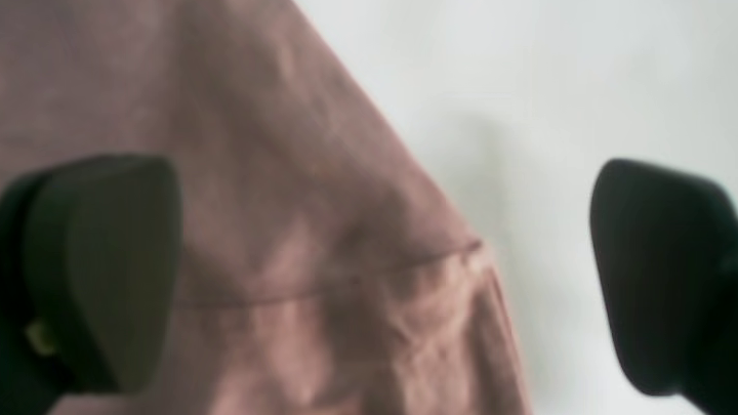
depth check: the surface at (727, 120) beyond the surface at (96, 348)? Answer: Yes.
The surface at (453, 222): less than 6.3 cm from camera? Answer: No.
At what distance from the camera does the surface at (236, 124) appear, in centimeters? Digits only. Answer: 15.5
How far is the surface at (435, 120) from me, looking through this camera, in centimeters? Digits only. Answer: 15.1
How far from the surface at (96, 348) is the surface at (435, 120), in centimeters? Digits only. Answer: 10.3
